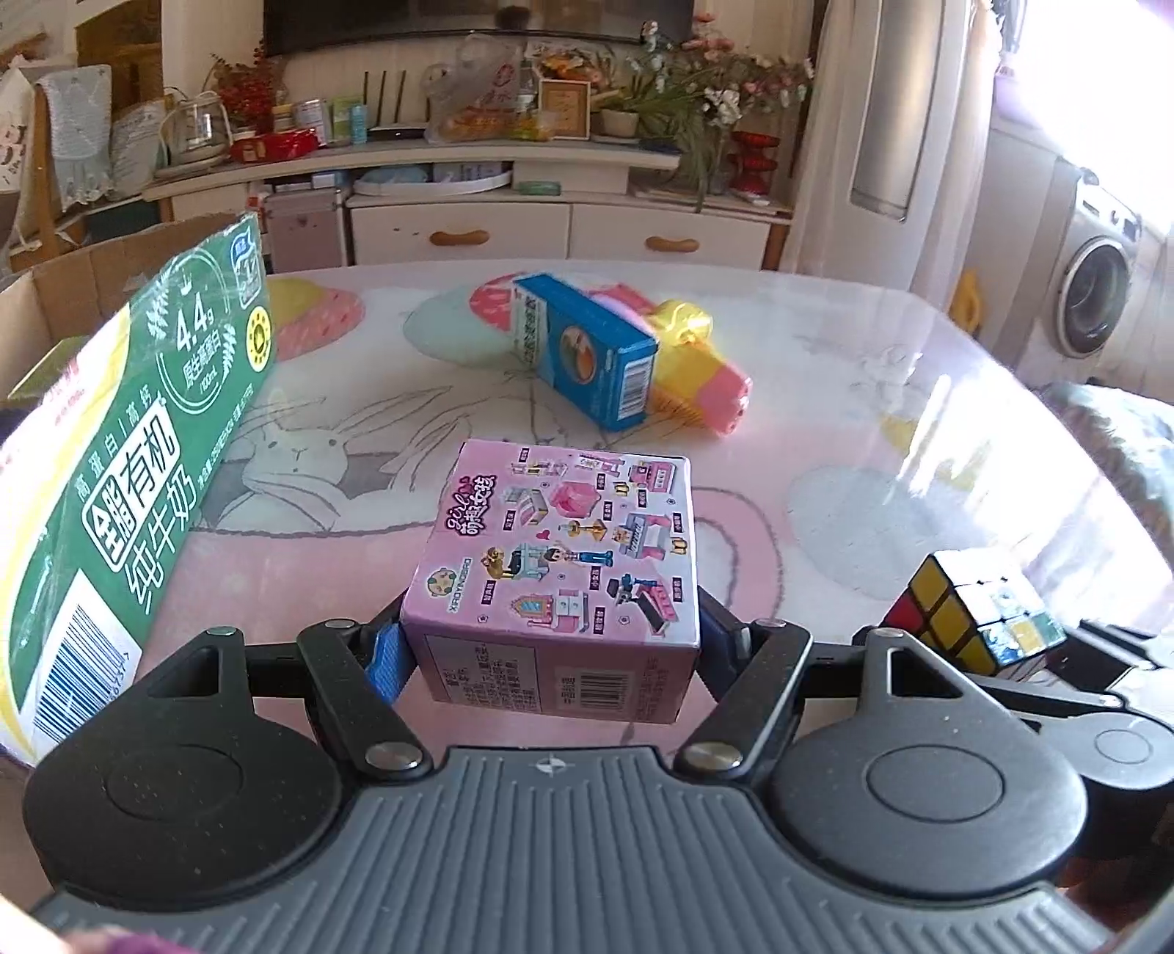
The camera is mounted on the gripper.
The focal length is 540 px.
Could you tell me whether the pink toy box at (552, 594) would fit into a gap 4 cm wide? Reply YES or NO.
NO
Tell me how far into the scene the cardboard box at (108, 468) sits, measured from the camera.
13.9 cm
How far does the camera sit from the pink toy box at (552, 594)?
11.2 cm
